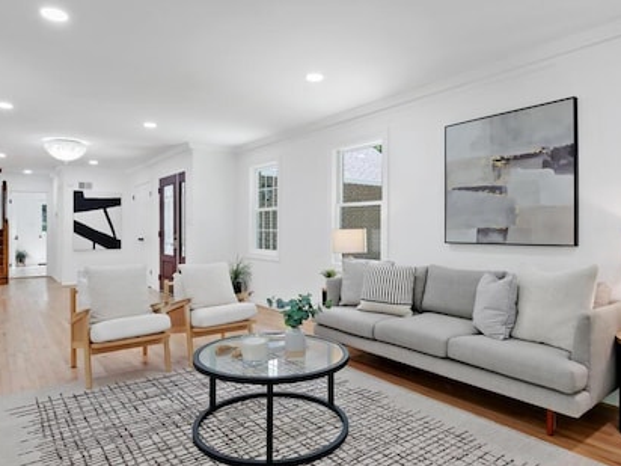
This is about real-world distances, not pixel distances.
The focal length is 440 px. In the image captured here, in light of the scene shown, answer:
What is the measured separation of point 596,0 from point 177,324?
3.88 metres

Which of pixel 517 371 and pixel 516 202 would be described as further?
pixel 516 202

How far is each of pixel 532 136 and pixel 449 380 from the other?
205cm

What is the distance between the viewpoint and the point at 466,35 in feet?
10.6

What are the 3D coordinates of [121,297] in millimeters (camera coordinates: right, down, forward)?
(-1620, 554, 3765)

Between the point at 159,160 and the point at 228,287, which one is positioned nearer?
the point at 228,287

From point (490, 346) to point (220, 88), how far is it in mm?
3266

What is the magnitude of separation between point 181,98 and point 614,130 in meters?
3.84

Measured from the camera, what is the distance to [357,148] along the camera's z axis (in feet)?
17.2

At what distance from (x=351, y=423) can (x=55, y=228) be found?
9544mm

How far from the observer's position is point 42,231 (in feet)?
39.2

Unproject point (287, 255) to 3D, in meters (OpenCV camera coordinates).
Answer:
(-0.33, 0.32, 6.22)

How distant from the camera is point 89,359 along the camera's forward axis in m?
3.29

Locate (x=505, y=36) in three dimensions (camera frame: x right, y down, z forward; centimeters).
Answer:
(141, -141, 324)

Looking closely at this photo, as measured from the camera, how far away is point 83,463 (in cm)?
225

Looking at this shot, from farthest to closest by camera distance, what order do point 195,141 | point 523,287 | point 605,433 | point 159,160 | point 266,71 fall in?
point 159,160 > point 195,141 > point 266,71 > point 523,287 > point 605,433

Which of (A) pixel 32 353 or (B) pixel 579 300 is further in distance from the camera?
(A) pixel 32 353

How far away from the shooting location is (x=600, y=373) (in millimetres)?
2641

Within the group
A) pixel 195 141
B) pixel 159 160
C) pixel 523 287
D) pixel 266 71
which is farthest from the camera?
pixel 159 160

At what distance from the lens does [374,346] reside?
12.2 ft

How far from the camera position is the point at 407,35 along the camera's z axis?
3.19m

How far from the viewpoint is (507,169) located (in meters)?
3.69

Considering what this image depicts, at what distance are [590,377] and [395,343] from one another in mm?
1319
